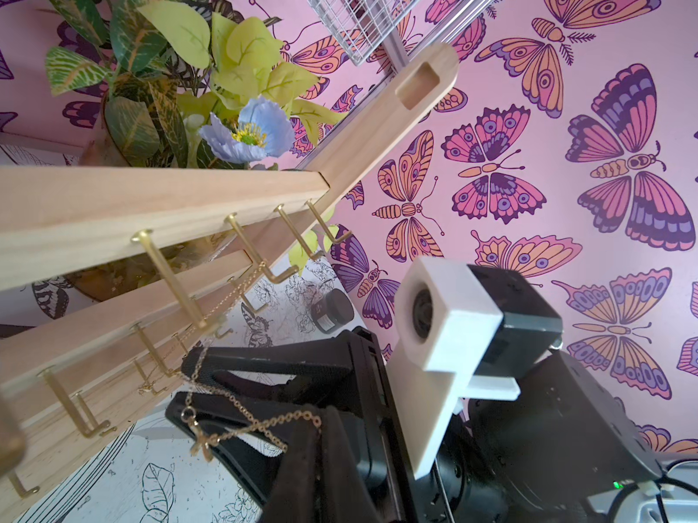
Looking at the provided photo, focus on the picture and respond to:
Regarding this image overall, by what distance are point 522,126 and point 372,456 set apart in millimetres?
731

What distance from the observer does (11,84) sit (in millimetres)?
264

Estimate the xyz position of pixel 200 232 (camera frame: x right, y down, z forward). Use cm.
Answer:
(-5.6, -1.0, 10.5)

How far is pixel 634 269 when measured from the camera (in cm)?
59.5

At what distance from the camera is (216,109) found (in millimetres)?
199

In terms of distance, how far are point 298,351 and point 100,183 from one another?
0.105 m

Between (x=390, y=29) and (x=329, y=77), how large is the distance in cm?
14.5

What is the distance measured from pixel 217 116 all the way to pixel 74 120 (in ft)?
0.937

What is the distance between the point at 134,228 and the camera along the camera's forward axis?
7.4cm

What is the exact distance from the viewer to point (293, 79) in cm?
31.9

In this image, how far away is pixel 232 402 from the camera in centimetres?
12.7

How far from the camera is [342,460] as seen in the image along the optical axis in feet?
0.226

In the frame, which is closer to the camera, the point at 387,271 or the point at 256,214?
the point at 256,214

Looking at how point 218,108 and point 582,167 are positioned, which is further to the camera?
point 582,167

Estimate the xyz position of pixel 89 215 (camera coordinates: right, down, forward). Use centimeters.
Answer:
(-6.0, -1.0, 6.2)

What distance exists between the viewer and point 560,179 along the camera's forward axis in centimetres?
62.3

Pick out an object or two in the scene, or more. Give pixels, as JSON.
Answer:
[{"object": "small cross pendant", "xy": [201, 446]}, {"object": "chain", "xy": [261, 423]}]

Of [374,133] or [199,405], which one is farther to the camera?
[374,133]
